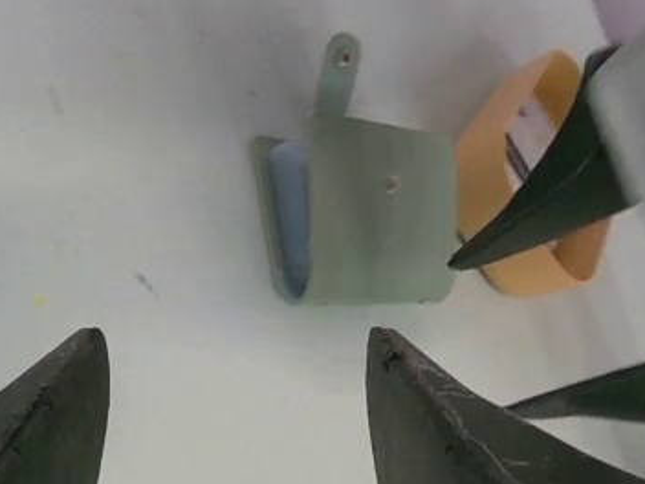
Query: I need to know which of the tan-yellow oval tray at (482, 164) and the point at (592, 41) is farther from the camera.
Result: point at (592, 41)
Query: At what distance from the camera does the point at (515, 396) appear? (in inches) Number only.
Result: 17.2
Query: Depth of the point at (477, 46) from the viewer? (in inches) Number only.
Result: 21.4
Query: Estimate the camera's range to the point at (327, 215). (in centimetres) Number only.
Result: 32.2
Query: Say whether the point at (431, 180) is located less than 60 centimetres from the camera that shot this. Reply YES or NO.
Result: YES
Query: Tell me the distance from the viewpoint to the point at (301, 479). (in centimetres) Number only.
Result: 29.9
